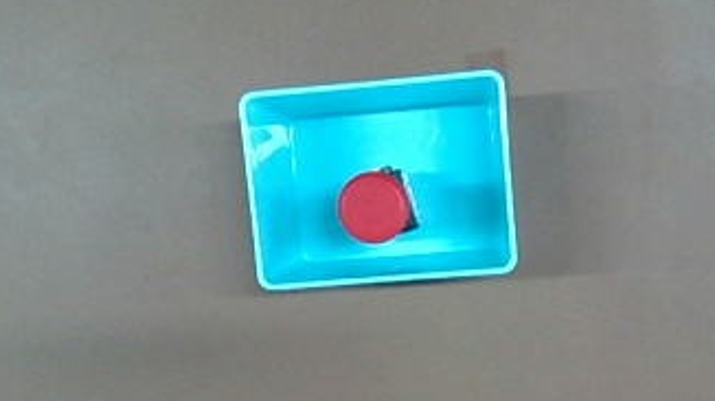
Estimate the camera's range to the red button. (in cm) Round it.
45
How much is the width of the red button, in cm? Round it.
4
